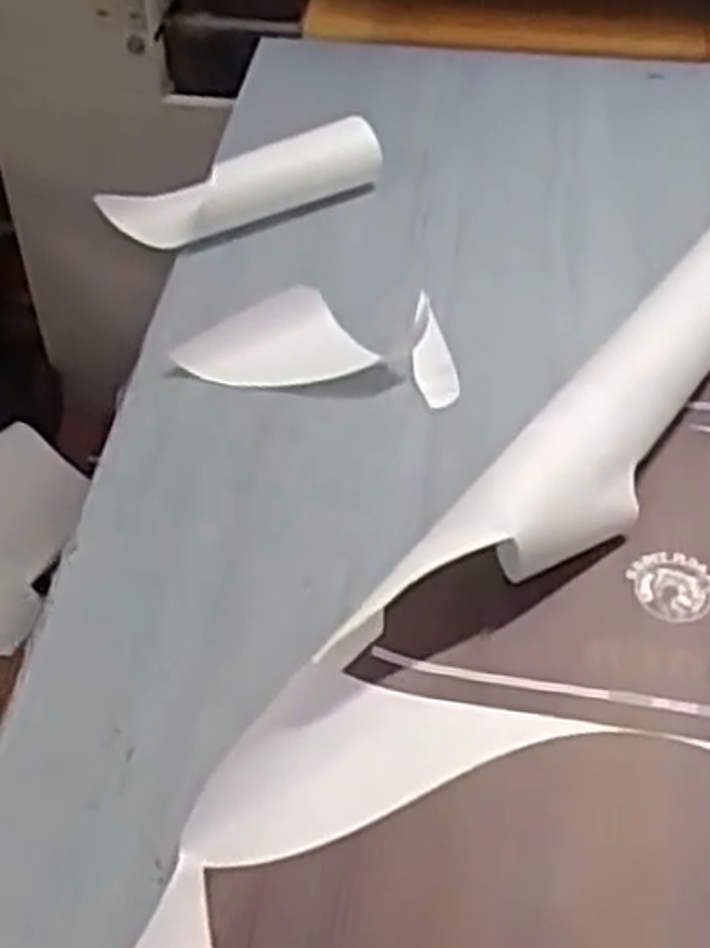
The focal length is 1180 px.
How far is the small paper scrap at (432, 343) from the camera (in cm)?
108.6
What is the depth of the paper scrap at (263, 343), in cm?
108.0
